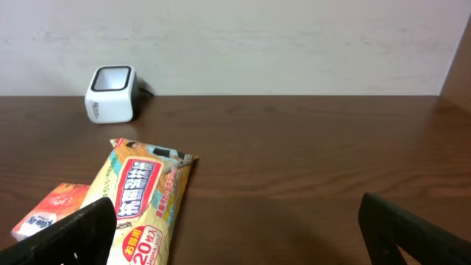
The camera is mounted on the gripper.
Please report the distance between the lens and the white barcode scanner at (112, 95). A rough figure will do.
About 46 cm.
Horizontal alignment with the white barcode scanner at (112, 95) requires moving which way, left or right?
Left.
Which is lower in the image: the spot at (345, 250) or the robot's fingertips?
The spot at (345, 250).
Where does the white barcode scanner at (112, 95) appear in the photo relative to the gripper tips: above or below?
Above.
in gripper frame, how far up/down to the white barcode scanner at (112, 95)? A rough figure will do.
Down: 6 cm.
